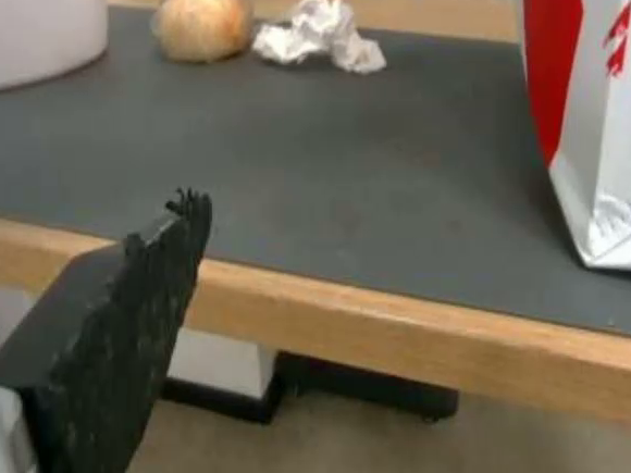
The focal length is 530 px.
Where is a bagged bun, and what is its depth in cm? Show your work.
Location: (205, 14)
Endpoints: (157, 12), (251, 12)
Size in the image = 251 − 157 = 94 px
Physical size ≈ 8.3 cm
Depth = focal length × physical size / size in the image = 530 × 8.3 / 94 = 46.8 cm
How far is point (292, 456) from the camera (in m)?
1.182
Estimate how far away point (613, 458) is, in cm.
118.9
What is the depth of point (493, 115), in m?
0.415
